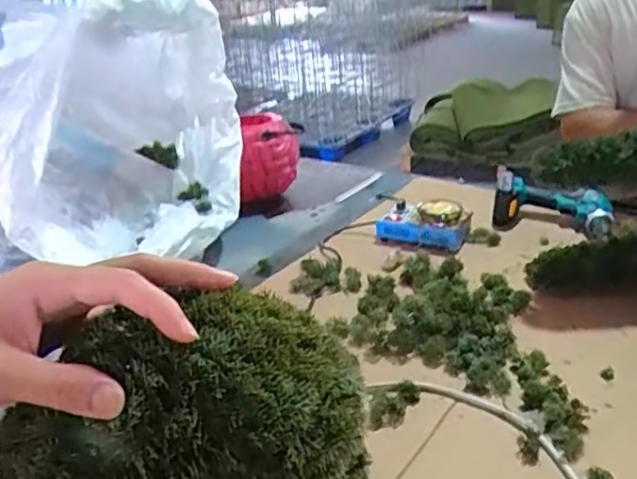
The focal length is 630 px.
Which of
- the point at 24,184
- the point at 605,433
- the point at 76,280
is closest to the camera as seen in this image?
the point at 76,280

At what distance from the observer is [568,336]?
0.858 metres

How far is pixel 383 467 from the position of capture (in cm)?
67.5

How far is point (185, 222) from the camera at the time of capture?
101.2 cm

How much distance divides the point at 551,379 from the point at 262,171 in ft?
2.396

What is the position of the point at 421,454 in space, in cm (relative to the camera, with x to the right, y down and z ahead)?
(11.3, 23.5, 69.0)

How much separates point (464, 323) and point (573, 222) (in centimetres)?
44.6

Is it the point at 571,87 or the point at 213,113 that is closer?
the point at 213,113

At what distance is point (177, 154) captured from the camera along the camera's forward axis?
109.9 centimetres

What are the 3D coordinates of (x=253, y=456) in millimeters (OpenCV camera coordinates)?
(-32, 107, 311)

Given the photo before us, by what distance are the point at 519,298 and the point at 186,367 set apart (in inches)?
28.77

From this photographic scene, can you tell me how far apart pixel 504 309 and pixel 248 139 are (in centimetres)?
62.5

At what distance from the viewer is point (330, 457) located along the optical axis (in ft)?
1.096

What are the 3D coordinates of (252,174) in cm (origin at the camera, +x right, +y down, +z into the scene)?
(-13.7, -13.3, 130.4)

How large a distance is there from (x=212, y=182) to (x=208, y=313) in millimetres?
809

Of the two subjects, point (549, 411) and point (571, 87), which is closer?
point (549, 411)

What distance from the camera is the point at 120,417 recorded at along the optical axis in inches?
11.64

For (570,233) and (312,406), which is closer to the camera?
(312,406)

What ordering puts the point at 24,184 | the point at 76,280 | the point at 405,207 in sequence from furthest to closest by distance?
the point at 405,207 > the point at 24,184 > the point at 76,280

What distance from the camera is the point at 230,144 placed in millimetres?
1106

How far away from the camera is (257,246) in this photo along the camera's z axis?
1.299 m

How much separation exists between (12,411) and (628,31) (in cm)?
124.3

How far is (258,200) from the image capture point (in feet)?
4.422
